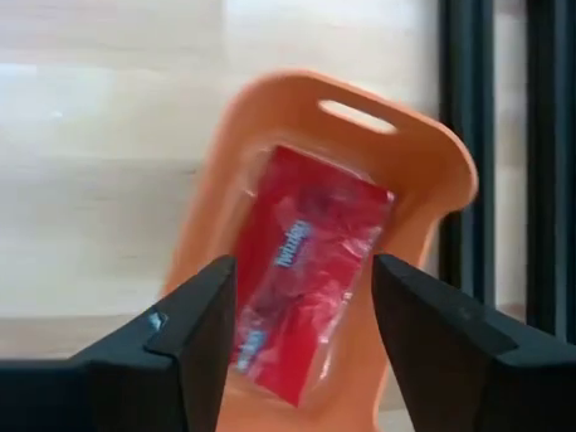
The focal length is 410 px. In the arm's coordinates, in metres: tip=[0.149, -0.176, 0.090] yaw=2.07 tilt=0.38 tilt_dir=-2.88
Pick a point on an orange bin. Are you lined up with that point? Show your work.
Orange bin: at (413, 159)
Going straight down, the gripper lands at: (283, 249)
Offset right in the image ≈ 0.056 m
Offset up in the image ≈ 0.040 m
Image right, in the arm's axes = (cos(yaw), sin(yaw)) = (cos(2.07), sin(2.07)) = (-0.479, 0.878)
Image up, in the arm's axes = (-sin(yaw), cos(yaw)) = (-0.878, -0.479)
Move = offset right · image right + offset up · image up = 0.056 · (-0.479, 0.878) + 0.040 · (-0.878, -0.479) = (-0.062, 0.030) m
New position = tip + move = (0.149, -0.176) + (-0.062, 0.030) = (0.087, -0.146) m
Distance to move = √((-0.062)² + 0.030²) = 0.069 m
Lined up (within 0.02 m)? 0.069 ≥ 0.02, so no
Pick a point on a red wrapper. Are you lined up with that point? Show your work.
Red wrapper: at (318, 214)
Going straight down, the gripper lands at: (283, 249)
Offset right in the image ≈ 0.017 m
Offset up in the image ≈ 0.016 m
Image right, in the arm's axes = (cos(yaw), sin(yaw)) = (cos(2.07), sin(2.07)) = (-0.479, 0.878)
Image up, in the arm's axes = (-sin(yaw), cos(yaw)) = (-0.878, -0.479)
Move = offset right · image right + offset up · image up = 0.017 · (-0.479, 0.878) + 0.016 · (-0.878, -0.479) = (-0.022, 0.007) m
New position = tip + move = (0.149, -0.176) + (-0.022, 0.007) = (0.127, -0.169) m
Distance to move = √((-0.022)² + 0.007²) = 0.023 m
Lined up (within 0.02 m)? 0.023 ≥ 0.02, so no
